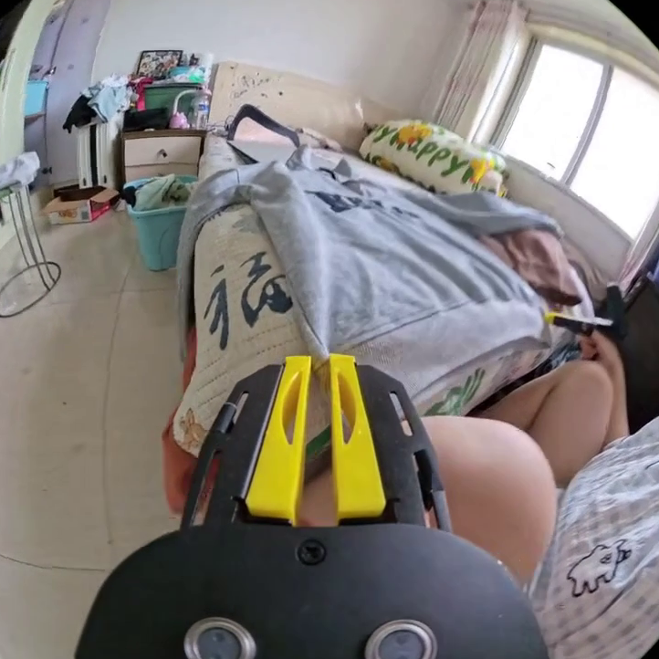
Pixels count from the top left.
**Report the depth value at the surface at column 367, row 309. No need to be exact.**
about 21 cm

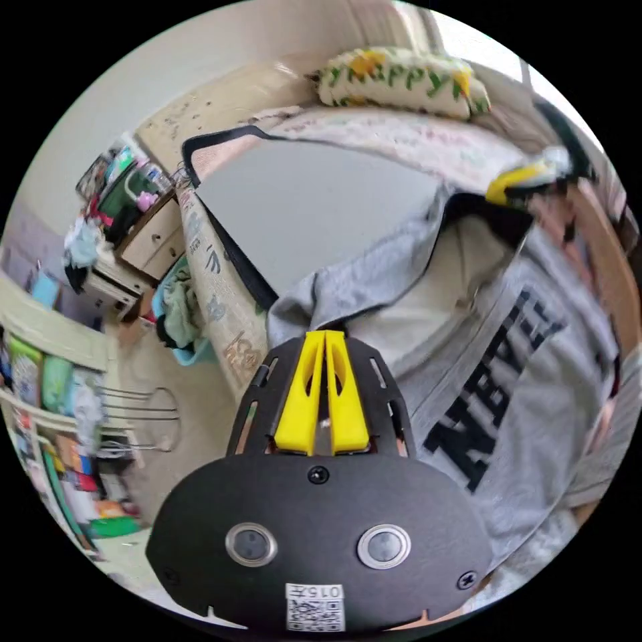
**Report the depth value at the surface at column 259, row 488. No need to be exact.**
about 4 cm

